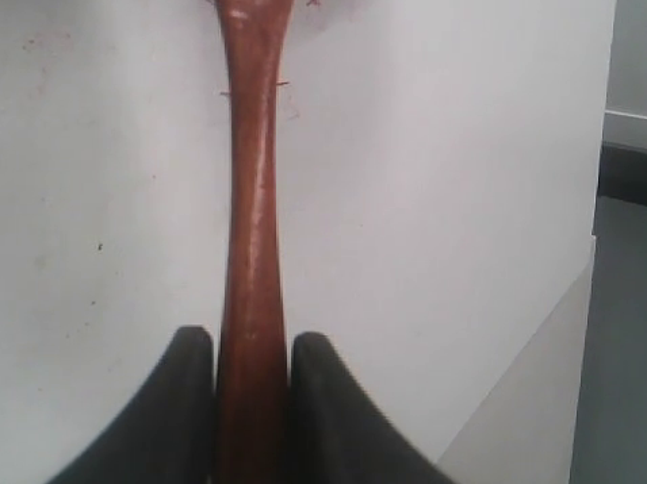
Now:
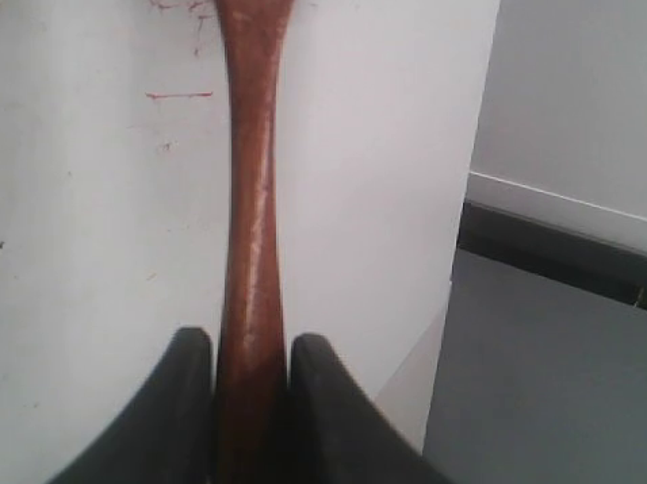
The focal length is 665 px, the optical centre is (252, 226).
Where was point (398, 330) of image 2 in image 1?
[525, 292]
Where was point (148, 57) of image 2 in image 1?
[216, 58]
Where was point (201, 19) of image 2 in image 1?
hidden
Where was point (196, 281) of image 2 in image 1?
[290, 263]
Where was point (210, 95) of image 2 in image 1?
[284, 83]
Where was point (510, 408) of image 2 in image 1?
out of view
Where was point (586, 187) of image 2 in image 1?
out of view
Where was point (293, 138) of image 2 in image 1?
[379, 112]
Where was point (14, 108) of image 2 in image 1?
[94, 125]
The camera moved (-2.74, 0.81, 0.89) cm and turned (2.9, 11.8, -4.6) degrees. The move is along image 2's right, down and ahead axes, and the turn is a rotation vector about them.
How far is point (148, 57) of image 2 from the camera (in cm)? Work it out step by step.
In image 1: (216, 58)
Lens distortion: small
With the camera's turn undone = (216, 58) rotated by (-2.9, -11.8, 4.6) degrees = (89, 81)
Shift in x = 89 - 148 = -59 px
Pixels from centre = 89 - 252 = -163 px
Depth = (focal length * move right - pixels from centre * move ahead) / shift = (665 * (-2.74) - (-163) * 0.89) / (-59) = (-1822.1 - (-145.07)) / (-59) = -1677.03 / (-59) = 28.4 cm
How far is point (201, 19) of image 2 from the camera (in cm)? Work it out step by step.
In image 1: hidden, so can't triangulate
Depth: about 30.3 cm
